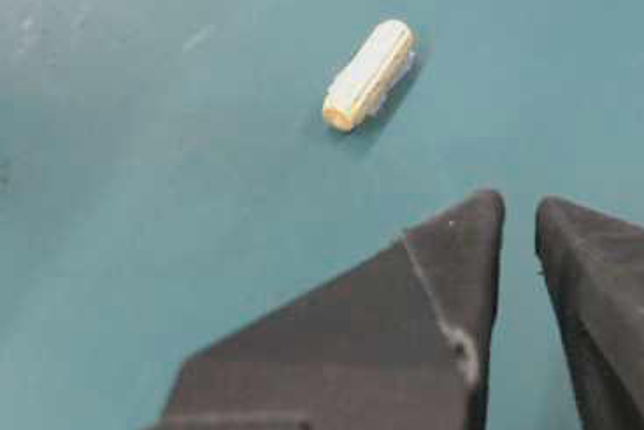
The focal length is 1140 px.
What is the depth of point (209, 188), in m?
0.210
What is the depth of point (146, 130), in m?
0.215
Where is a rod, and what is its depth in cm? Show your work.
Position in the image: (367, 74)
Opposite edges: (332, 128), (407, 24)
Apparent size = √((407 - 332)² + (128 - 24)²) = 128 px
Actual size ≈ 2.5 cm
Distance = focal length × actual size / apparent size = 1140 × 2.5 / 128 = 22.3 cm
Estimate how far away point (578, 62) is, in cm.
24.0
